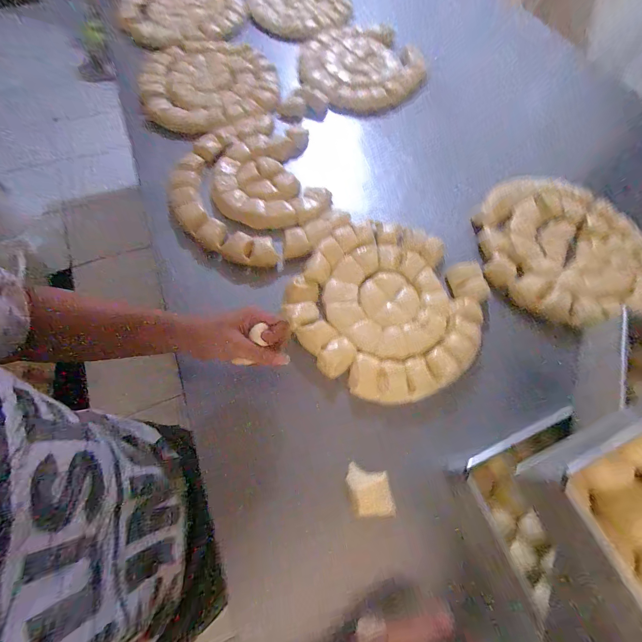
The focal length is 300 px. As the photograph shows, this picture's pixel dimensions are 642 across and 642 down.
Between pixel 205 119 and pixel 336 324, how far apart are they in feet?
1.711

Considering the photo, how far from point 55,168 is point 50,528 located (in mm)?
592

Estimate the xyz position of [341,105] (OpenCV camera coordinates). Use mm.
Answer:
(42, -451, 619)

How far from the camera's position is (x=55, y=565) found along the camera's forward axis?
0.576 ft

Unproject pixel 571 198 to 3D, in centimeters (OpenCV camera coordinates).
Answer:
(43.9, -21.4, 51.9)

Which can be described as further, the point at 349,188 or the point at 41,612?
the point at 349,188

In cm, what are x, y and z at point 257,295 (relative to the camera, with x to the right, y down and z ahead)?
(-9.6, -3.9, 45.1)

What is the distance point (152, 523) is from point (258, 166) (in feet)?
1.713

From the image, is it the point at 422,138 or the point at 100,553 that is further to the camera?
the point at 422,138

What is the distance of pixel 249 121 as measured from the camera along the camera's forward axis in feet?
1.853

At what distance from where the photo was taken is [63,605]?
6.77 inches

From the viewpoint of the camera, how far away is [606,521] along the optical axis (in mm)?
216

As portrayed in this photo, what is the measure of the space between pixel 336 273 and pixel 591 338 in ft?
1.146

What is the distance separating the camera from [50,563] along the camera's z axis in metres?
0.174

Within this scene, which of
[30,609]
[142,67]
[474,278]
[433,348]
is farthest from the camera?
[142,67]

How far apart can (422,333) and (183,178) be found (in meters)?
0.463

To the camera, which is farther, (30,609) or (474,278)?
(474,278)

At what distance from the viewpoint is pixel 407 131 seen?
0.697m

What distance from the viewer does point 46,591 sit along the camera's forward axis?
16.6 cm

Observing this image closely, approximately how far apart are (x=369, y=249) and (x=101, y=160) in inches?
19.53

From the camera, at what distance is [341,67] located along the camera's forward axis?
0.652 meters

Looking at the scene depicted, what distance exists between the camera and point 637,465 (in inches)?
9.05

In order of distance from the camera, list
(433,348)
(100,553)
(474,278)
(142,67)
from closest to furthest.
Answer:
1. (100,553)
2. (433,348)
3. (474,278)
4. (142,67)
